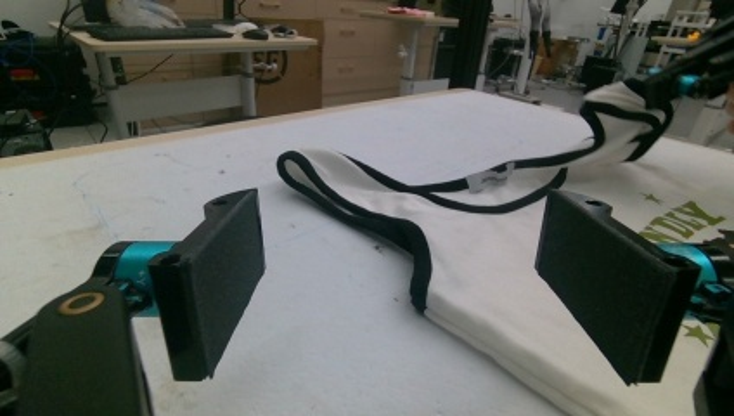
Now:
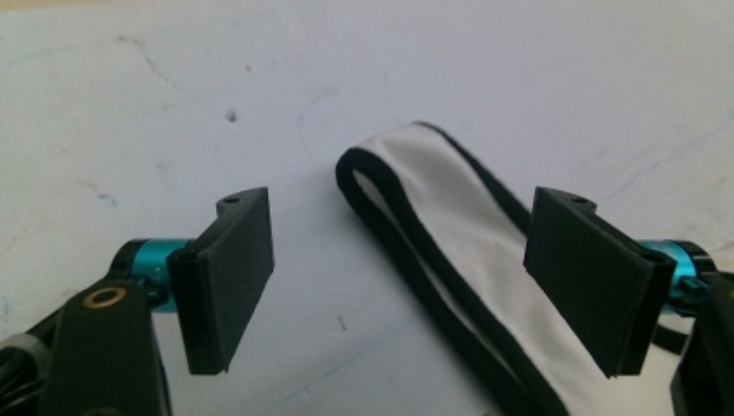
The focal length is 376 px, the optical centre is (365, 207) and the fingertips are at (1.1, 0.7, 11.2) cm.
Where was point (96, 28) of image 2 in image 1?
[142, 153]
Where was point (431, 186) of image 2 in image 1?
[332, 171]
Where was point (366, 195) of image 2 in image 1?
[297, 177]
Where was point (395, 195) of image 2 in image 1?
[312, 174]
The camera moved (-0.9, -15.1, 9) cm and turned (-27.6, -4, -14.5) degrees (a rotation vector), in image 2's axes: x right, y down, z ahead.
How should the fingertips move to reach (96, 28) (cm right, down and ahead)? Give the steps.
Same point in image 1: (142, 153)
Lens distortion: small
Without the rotation = (142, 153) rotated by (27.6, 4, 14.5) degrees = (175, -125)
Shift in y = -125 - 28 = -153 px
Pixels from centre = -125 - 207 = -332 px
Depth = (focal length · move down - pixels from centre · move ahead) / shift = (376 · (-15.1) - (-332) · 9) / (-153) = (-5677.6 - (-2988)) / (-153) = -2689.6 / (-153) = 17.6 cm
Right of the camera ≈ -12.8 cm
Down from the camera ≈ -8.5 cm
Offset = (right, down, depth) - fingertips = (-12.8, -8.5, 17.6) - (1.1, 0.7, 11.2) = (-13.9, -9.2, 6.4) cm
Would the fingertips close on that exact spot? no
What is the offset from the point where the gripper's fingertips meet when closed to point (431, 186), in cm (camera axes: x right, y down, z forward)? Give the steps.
Same point in image 1: (332, 171)
Lens distortion: small
Without the rotation = (332, 171) rotated by (27.6, 4, 14.5) degrees = (393, -41)
Shift in y = -41 - 186 = -227 px
Pixels from centre = -41 - 207 = -248 px
Depth = (focal length · move down - pixels from centre · move ahead) / shift = (376 · (-15.1) - (-248) · 9) / (-227) = (-5677.6 - (-2232)) / (-227) = -3445.6 / (-227) = 15.2 cm
Right of the camera = (x - centre x) · depth / focal length = (431 - 365) · 15.2 / 376 = 2.7 cm
Down from the camera = (y - centre y) · depth / focal length = (186 - 207) · 15.2 / 376 = -0.8 cm
Offset = (right, down, depth) - fingertips = (2.7, -0.8, 15.2) - (1.1, 0.7, 11.2) = (1.6, -1.5, 4.0) cm
Would the fingertips close on that exact spot? no
